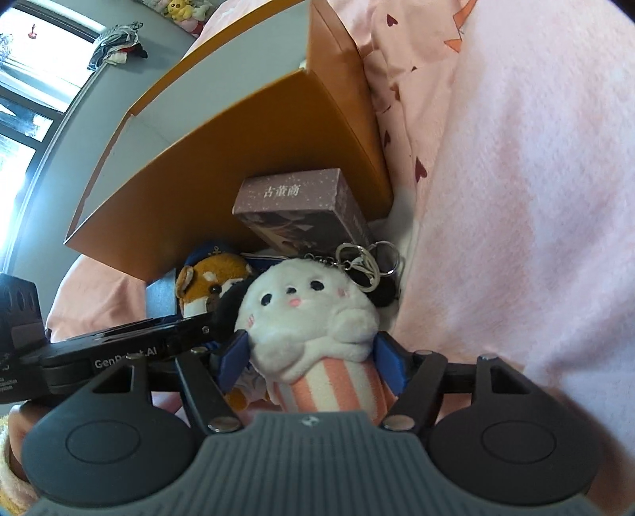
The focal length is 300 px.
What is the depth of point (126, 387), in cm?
7.0
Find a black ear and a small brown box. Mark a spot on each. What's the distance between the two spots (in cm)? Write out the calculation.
Black ear: at (226, 314), depth ≈ 17.7 cm
Small brown box: at (301, 212), depth ≈ 12.8 cm
Difference across the image ≈ 7.1 cm
Depth difference = 17.7 − 12.8 = 4.9 cm
Distance = √(difference across the image² + depth difference²) = √(7.1² + 4.9²) = 8.6 cm
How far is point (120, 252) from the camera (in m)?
0.239
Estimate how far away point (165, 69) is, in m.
1.380
